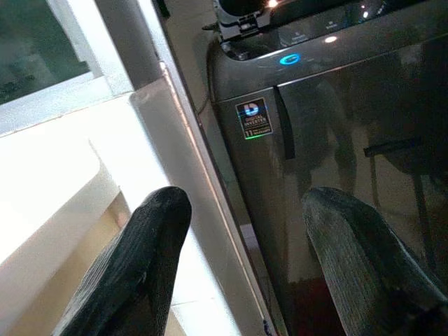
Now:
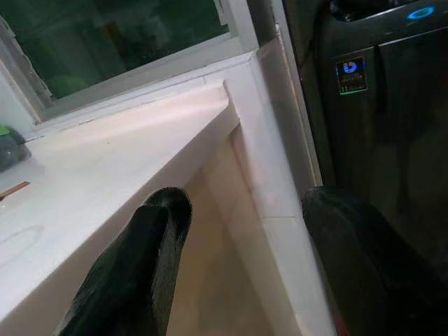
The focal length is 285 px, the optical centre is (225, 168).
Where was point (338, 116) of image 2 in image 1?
[246, 164]
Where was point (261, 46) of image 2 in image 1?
[138, 89]
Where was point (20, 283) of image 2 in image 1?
out of view
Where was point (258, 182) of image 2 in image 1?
hidden
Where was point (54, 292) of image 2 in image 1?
out of view
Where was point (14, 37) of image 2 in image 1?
out of view
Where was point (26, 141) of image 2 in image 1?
out of view
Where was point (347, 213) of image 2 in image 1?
on the gripper
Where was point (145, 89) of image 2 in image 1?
out of view
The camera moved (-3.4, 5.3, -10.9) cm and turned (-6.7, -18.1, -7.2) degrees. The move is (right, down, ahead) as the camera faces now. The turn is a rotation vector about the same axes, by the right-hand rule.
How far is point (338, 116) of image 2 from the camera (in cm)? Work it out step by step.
Same point in image 1: (246, 164)
Lens distortion: small
Without the rotation = (246, 164) rotated by (6.7, 18.1, 7.2) degrees = (345, 138)
Disparity in y = 138 − 116 = 22 px
Pixels from centre = 138 − 168 = -30 px
Depth = (focal length × move down − pixels from centre × move ahead) ÷ disparity = (285 × 5.3 − (-30) × (-10.9)) ÷ 22 = (1510.5 − 327) ÷ 22 = 1183.5 ÷ 22 = 53.8 cm
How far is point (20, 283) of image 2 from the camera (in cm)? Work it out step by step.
Same point in image 1: out of view, so can't triangulate
Depth by eye ≈ 17.7 cm
